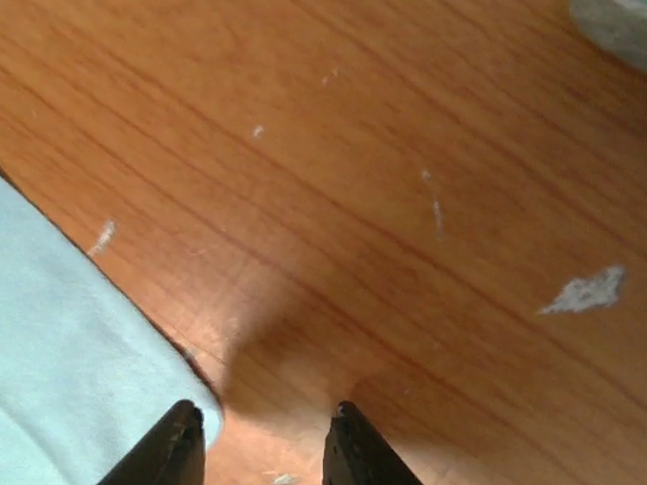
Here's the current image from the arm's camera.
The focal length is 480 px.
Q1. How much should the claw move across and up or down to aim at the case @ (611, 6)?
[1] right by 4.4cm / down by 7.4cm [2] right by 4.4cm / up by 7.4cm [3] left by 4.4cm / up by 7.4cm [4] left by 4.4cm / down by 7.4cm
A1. 2

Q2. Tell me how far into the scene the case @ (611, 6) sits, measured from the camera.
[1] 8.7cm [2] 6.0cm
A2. 2

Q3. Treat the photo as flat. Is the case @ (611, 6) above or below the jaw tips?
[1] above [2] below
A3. 1

